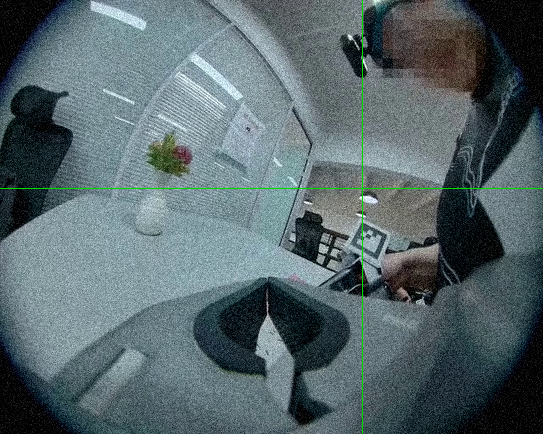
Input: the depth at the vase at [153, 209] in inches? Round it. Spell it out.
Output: twelve inches
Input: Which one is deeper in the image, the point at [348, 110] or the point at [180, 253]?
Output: the point at [348, 110]
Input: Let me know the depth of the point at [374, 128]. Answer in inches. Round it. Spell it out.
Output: seventy-three inches
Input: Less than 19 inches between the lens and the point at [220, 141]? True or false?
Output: false
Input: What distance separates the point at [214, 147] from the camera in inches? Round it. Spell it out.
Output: thirty-four inches
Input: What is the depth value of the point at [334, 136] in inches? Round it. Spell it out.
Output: eighty-nine inches
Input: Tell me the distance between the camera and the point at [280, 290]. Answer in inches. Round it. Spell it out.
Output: three inches
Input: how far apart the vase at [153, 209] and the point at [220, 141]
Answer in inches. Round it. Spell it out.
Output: thirty-one inches
